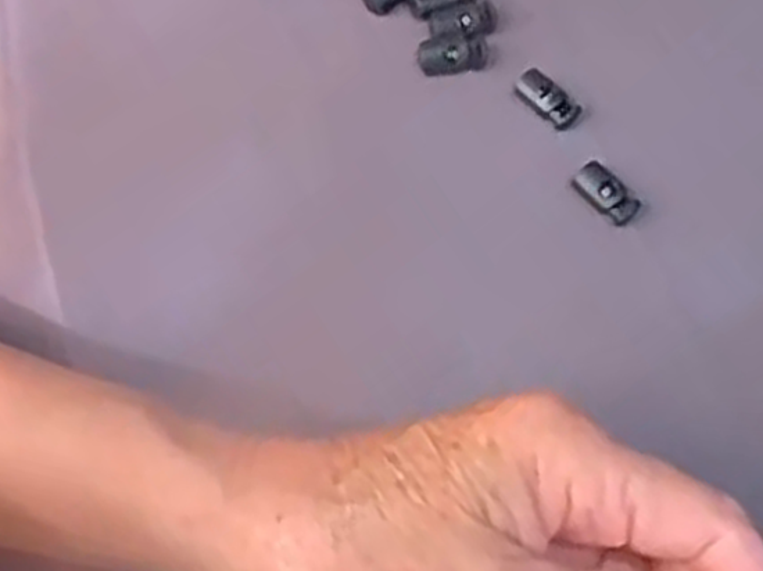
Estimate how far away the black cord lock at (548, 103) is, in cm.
34.4
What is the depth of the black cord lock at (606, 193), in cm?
33.4
